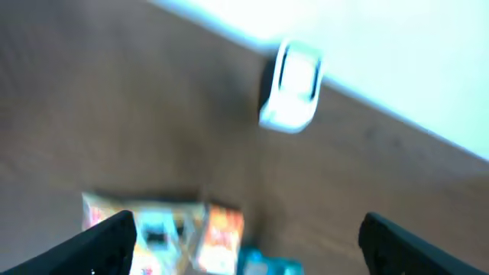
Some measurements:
1. If I rotate the picture 270 degrees clockwise, is the gripper below or above the scanner at [293, 86]?
A. above
B. below
B.
2. If this photo were flipped horizontally, which side would the snack bag at [145, 228] be on, right or left?
A. left
B. right
B.
